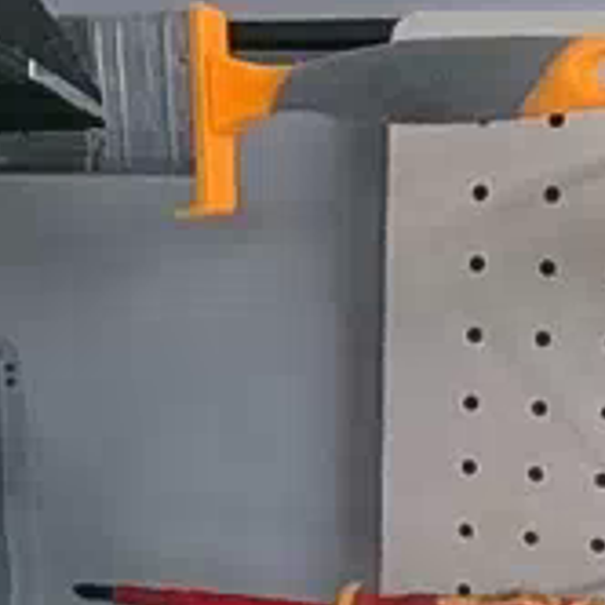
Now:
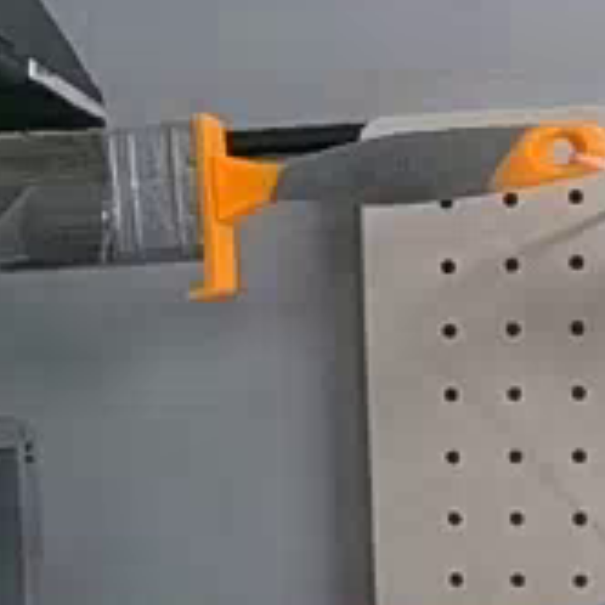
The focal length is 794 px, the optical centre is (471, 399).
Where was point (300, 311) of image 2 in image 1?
[320, 229]
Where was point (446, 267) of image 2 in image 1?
[478, 193]
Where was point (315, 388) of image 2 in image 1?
[332, 313]
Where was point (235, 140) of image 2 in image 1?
[244, 31]
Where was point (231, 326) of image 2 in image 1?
[246, 240]
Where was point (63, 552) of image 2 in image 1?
[72, 462]
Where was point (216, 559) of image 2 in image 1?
[223, 483]
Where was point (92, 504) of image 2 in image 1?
[101, 416]
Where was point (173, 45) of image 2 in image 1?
out of view
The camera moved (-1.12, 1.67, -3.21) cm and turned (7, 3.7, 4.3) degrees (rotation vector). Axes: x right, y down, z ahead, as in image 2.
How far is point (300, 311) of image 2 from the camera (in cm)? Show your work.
Same point in image 1: (320, 229)
Lens distortion: small
Without the rotation = (320, 229) rotated by (-7, -3.7, -4.3) degrees = (261, 340)
Shift in x = 261 - 300 = -39 px
Pixels from centre = 261 - 471 = -210 px
Depth = (focal length * move right - pixels from centre * move ahead) / shift = (794 * (-1.12) - (-210) * (-3.21)) / (-39) = (-889.28 - 674.1) / (-39) = -1563.38 / (-39) = 40.1 cm
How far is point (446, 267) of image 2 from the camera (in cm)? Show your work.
Same point in image 1: (478, 193)
Lens distortion: small
Without the rotation = (478, 193) rotated by (-7, -3.7, -4.3) degrees = (416, 295)
Shift in x = 416 - 446 = -30 px
Pixels from centre = 416 - 471 = -55 px
Depth = (focal length * move right - pixels from centre * move ahead) / shift = (794 * (-1.12) - (-55) * (-3.21)) / (-30) = (-889.28 - 176.55) / (-30) = -1065.83 / (-30) = 35.5 cm
